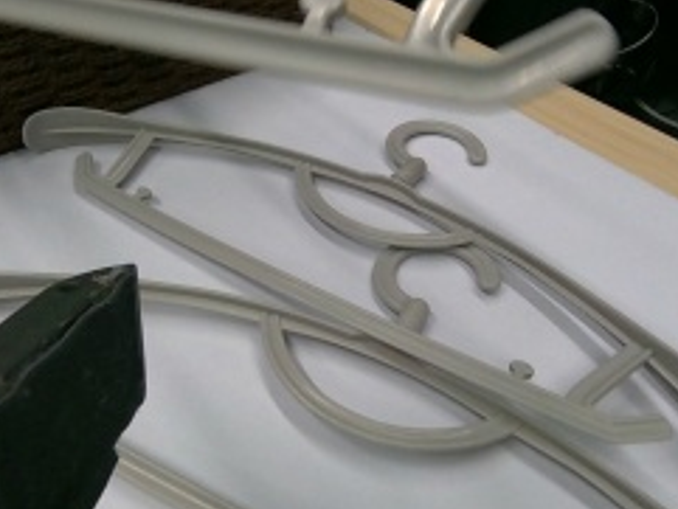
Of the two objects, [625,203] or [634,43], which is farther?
[634,43]

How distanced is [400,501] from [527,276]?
14.0 centimetres

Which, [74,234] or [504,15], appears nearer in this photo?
[74,234]

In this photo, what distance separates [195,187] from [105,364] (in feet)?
0.990

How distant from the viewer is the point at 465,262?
325 millimetres

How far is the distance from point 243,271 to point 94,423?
0.239m

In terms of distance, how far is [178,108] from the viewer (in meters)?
0.432

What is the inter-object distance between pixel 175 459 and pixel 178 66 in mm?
284

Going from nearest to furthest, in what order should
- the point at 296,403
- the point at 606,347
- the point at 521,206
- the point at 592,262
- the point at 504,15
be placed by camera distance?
1. the point at 296,403
2. the point at 606,347
3. the point at 592,262
4. the point at 521,206
5. the point at 504,15

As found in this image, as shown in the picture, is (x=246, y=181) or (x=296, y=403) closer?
(x=296, y=403)

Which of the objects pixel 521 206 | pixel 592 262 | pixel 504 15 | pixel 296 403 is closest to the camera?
pixel 296 403

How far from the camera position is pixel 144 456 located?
0.805 feet

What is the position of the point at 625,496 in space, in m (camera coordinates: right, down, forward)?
(0.108, 0.091, 0.228)

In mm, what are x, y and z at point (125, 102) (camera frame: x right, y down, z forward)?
(-146, -104, 418)

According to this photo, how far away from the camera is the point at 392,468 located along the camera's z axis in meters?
0.243

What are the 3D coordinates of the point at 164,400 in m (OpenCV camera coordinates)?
(-0.074, 0.063, 0.264)

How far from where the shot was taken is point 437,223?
346mm

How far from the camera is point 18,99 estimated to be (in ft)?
1.228

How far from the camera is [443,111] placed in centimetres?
43.1

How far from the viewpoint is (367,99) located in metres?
0.442

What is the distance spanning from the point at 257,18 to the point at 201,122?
9.5 centimetres

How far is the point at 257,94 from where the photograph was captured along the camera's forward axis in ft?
1.468

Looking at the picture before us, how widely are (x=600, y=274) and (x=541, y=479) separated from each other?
0.416ft
